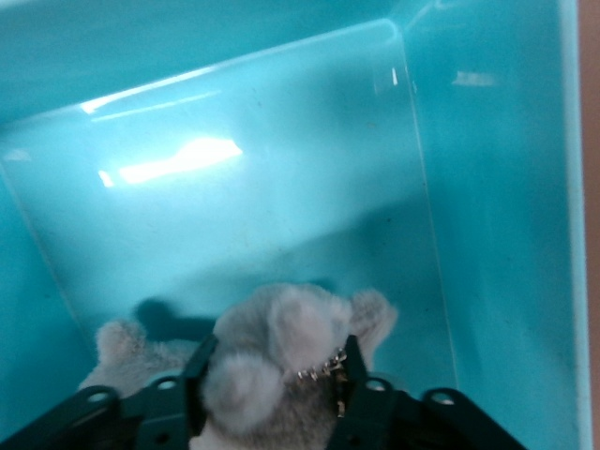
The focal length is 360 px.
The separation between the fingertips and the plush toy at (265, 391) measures 1.4 inches.
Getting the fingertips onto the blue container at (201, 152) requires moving 1.7 inches to the left, 3.9 inches up and 1.5 inches forward.
